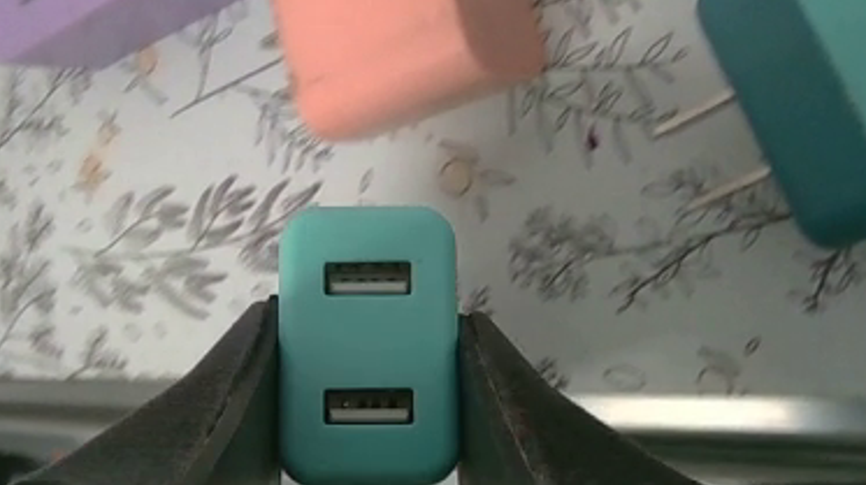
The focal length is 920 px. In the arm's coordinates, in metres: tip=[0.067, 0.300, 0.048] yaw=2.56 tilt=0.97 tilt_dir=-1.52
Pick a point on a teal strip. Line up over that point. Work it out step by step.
Teal strip: pixel (765, 40)
Going straight down, the gripper lands at: (516, 291)
Offset right in the image ≈ 0.054 m
Offset up in the image ≈ 0.046 m
Image right, in the arm's axes = (cos(yaw), sin(yaw)) = (cos(2.56), sin(2.56)) = (-0.836, 0.549)
Image up, in the arm's axes = (-sin(yaw), cos(yaw)) = (-0.549, -0.836)
Move = offset right × image right + offset up × image up = 0.054 × (-0.836, 0.549) + 0.046 × (-0.549, -0.836) = (-0.070, -0.009) m
Goal = tip + move = (0.067, 0.300) + (-0.070, -0.009) = (-0.003, 0.291) m
Length of the move = √((-0.070)² + (-0.009)²) = 0.071 m
Lined up already (within 0.02 m)? 0.071 ≥ 0.02, so no
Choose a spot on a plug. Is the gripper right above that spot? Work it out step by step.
Plug: pixel (367, 277)
Going straight down, the gripper lands at: (516, 291)
Offset right in the image ≈ 0.012 m (measured parallel to the ground, though from here the point appears left of the landing spot)
Offset up in the image ≈ 0.013 m
Image right, in the arm's axes = (cos(yaw), sin(yaw)) = (cos(2.56), sin(2.56)) = (-0.836, 0.549)
Image up, in the arm's axes = (-sin(yaw), cos(yaw)) = (-0.549, -0.836)
Move = offset right × image right + offset up × image up = 0.012 × (-0.836, 0.549) + 0.013 × (-0.549, -0.836) = (-0.017, -0.004) m
Goal = tip + move = (0.067, 0.300) + (-0.017, -0.004) = (0.050, 0.296) m
Length of the move = √((-0.017)² + (-0.004)²) = 0.017 m
Lined up (within 0.02 m)? 0.017 < 0.02, so yes
